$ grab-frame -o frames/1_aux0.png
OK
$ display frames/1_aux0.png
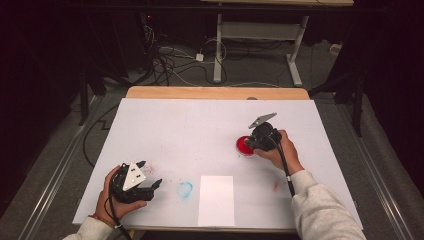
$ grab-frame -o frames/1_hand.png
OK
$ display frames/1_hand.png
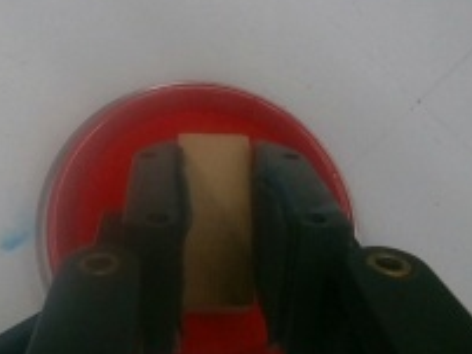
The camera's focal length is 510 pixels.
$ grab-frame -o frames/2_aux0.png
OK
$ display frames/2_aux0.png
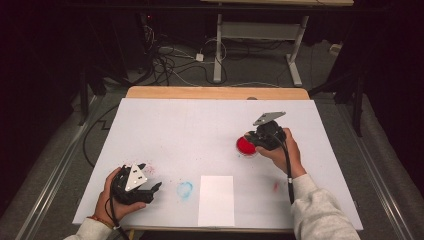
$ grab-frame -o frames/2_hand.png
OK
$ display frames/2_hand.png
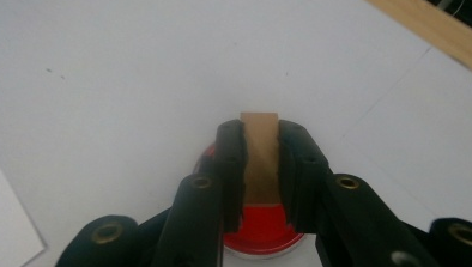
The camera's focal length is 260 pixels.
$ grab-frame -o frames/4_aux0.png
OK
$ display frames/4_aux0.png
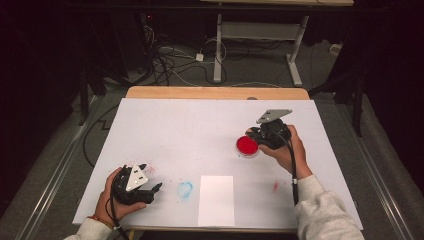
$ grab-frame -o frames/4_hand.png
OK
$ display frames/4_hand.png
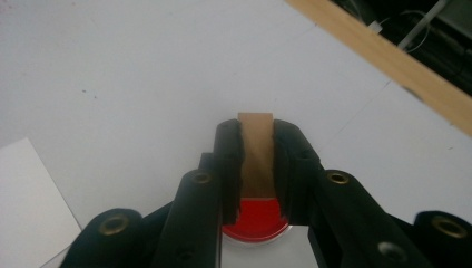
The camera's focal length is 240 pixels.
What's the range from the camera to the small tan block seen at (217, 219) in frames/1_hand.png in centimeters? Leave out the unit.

9.9

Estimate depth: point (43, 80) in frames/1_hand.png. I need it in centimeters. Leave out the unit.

14.4

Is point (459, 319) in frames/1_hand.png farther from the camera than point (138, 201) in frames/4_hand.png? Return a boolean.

False

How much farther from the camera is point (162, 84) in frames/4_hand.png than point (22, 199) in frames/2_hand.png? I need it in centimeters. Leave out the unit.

8.7

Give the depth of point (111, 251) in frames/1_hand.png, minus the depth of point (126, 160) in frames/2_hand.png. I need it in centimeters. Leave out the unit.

-9.9

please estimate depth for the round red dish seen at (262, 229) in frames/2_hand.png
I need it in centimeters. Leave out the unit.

14.9

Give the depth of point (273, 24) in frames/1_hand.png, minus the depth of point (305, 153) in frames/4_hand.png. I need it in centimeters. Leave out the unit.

8.6

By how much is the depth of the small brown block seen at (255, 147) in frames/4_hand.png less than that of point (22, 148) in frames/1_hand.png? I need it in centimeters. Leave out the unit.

3.6

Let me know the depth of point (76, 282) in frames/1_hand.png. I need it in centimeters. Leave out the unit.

6.8

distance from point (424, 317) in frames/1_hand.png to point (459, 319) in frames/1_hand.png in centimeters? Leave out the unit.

0.4

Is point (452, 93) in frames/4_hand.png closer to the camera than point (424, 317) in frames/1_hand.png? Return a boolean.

False

